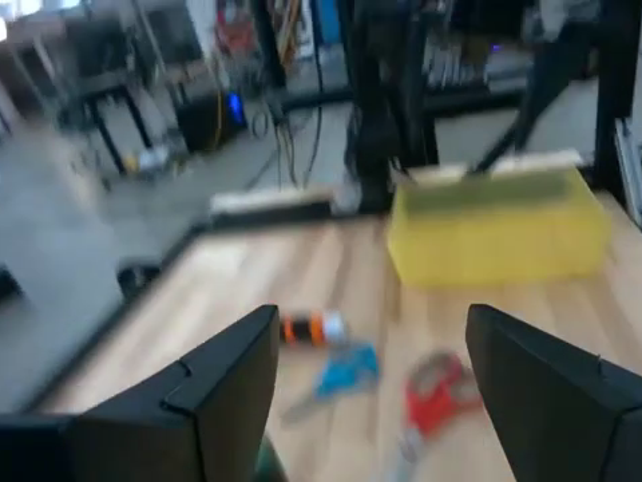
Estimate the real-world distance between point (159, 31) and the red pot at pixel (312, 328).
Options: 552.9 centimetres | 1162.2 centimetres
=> 552.9 centimetres
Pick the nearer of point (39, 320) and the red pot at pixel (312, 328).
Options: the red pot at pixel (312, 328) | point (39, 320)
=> the red pot at pixel (312, 328)
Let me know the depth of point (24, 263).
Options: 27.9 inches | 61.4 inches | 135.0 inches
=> 135.0 inches
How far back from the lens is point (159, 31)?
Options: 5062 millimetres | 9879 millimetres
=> 5062 millimetres
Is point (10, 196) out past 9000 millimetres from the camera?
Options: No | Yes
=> No
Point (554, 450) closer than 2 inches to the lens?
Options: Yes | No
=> No
